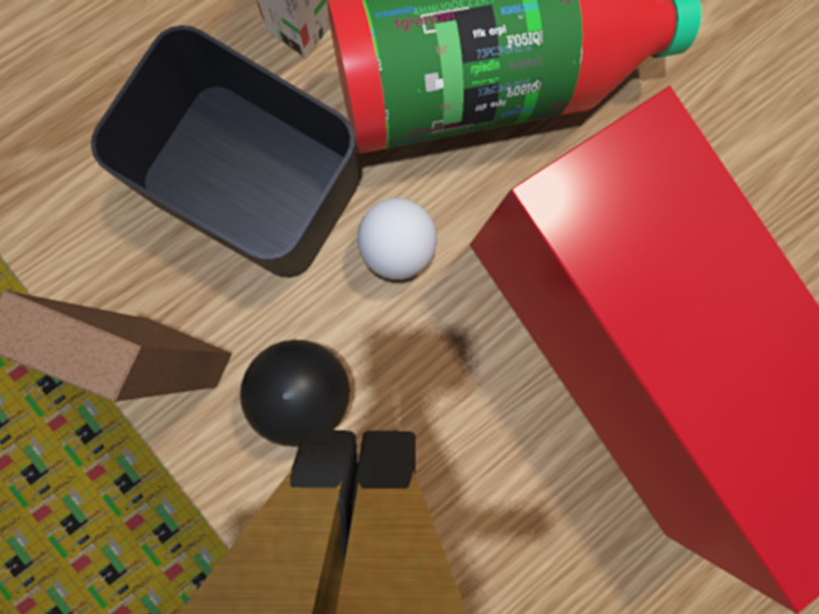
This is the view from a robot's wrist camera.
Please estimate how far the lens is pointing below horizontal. 82 degrees
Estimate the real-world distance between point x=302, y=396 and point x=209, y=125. 17.0 cm
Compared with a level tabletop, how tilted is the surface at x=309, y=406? 25 degrees
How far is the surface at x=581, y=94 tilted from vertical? 14 degrees
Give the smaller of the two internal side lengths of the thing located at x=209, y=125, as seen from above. 7.7 cm
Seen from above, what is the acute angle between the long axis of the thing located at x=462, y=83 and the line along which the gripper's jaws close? 14 degrees
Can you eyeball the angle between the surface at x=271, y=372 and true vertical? 61 degrees
